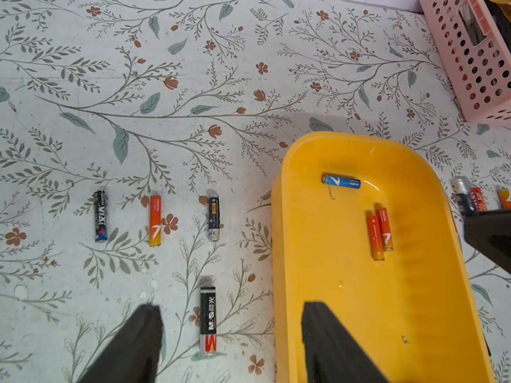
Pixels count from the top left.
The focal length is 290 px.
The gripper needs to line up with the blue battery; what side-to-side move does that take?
9.7 centimeters to the right.

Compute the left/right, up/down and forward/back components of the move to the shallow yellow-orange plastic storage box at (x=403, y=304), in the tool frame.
16.2 centimeters to the right, then 16.4 centimeters down, then 12.8 centimeters forward.

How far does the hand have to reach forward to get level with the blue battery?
20.4 centimeters.

